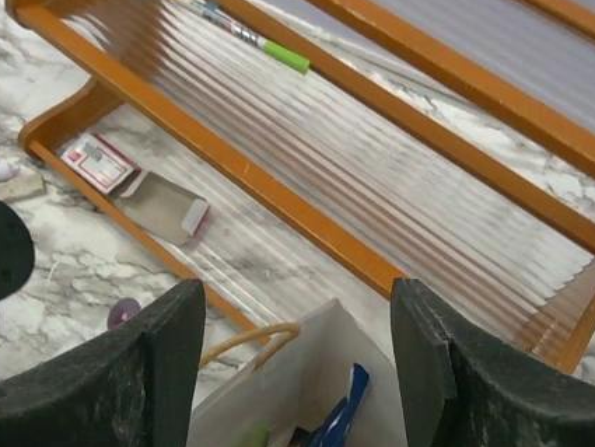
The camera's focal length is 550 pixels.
Tell me the distance from the camera to the point at (419, 11). Report lengths in inches.
Answer:
11.1 inches
Tell me the distance from the camera to the point at (447, 67). Report lengths in inches.
Answer:
10.0 inches
Tell me the distance from the camera to the point at (268, 60). Report lengths in inches.
Answer:
26.1 inches
Tell me the distance from the camera to the point at (389, 290). Report lengths in inches.
Answer:
13.3 inches
Tell me the distance from the camera to the point at (370, 381). Report lengths in inches.
Answer:
11.9 inches
Tell me the distance from the camera to the point at (217, 51). Report lengths in inches.
Answer:
26.2 inches
Estimate how far the point at (447, 67) lies from the point at (370, 381) in the physical scene. Report lengths in inches.
Answer:
6.7 inches
